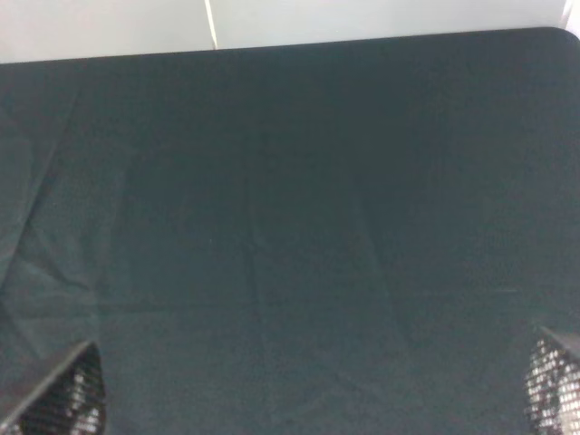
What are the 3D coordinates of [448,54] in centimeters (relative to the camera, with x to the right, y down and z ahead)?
(18.3, -19.1, 63.0)

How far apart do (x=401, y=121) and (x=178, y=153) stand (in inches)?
8.98

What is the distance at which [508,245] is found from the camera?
44.9 cm

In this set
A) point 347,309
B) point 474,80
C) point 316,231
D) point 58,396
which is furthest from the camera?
point 474,80

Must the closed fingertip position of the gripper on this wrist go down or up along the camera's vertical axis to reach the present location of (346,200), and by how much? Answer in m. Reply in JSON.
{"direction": "up", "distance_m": 0.050}

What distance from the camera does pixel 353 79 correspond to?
0.611m

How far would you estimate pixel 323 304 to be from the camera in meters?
0.424

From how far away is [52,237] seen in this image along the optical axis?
48.6cm

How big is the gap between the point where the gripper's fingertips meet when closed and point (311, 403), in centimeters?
27.2

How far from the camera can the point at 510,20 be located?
65.1cm

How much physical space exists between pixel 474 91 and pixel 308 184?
219 mm

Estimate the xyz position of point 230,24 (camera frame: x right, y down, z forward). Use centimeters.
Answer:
(-6.8, -23.4, 65.1)

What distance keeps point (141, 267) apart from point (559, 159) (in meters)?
0.388

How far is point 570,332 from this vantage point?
1.302 feet

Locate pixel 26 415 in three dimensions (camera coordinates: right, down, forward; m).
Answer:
(-0.046, 0.034, 0.098)

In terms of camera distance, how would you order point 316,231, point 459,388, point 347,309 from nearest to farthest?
point 459,388
point 347,309
point 316,231

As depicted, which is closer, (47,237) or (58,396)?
(58,396)

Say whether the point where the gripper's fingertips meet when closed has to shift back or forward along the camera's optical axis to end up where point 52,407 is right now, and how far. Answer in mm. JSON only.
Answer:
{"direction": "back", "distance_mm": 18}

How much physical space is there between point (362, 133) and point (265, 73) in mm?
153

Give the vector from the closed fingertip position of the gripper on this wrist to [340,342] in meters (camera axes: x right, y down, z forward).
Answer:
(0.034, 0.058, 0.283)

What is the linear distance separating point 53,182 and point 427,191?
35.4cm

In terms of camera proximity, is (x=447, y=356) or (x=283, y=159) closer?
(x=447, y=356)

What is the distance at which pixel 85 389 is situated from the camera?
0.367 feet

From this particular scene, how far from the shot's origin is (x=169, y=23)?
65.1 centimetres

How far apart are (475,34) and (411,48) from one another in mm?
80

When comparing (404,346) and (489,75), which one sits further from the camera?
(489,75)

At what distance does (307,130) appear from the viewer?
22.05 inches
